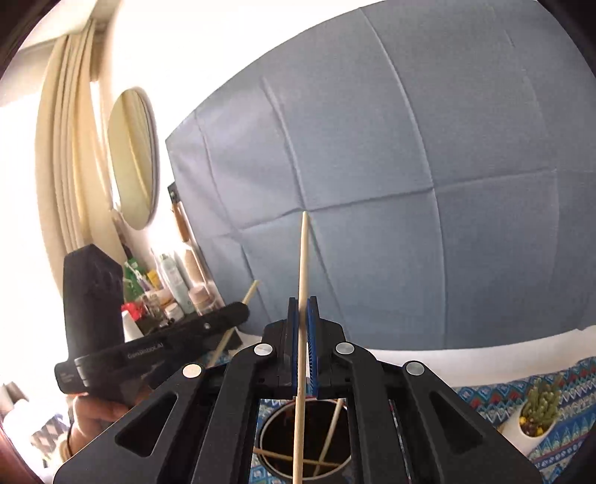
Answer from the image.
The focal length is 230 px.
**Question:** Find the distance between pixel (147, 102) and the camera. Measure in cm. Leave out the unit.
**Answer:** 50.6

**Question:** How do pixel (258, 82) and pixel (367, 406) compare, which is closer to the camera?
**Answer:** pixel (367, 406)

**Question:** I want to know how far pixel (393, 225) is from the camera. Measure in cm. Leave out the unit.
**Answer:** 31.2

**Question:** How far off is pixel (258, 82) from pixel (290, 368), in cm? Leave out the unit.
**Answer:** 42.4

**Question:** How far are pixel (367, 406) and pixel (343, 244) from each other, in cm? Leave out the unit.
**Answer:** 32.4

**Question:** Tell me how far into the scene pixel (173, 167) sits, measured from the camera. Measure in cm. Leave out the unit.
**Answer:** 53.5

